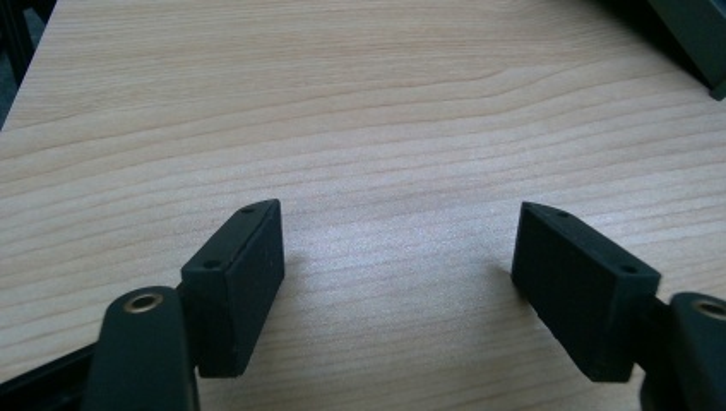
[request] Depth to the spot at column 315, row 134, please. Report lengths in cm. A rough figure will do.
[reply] The camera sees the spot at column 315, row 134 at a depth of 14 cm.
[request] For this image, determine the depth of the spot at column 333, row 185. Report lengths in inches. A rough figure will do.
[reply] In camera coordinates, the spot at column 333, row 185 has a depth of 5 in.
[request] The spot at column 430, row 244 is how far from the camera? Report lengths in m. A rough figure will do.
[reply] From the viewpoint of this photo, the spot at column 430, row 244 is 0.12 m away.
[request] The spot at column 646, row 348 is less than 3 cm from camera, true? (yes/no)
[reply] No
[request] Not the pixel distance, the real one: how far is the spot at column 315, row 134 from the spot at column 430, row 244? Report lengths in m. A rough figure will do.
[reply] Going straight from the spot at column 315, row 134 to the spot at column 430, row 244 covers 0.06 m.
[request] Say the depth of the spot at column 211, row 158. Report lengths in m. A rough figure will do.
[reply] The spot at column 211, row 158 is at a depth of 0.13 m.
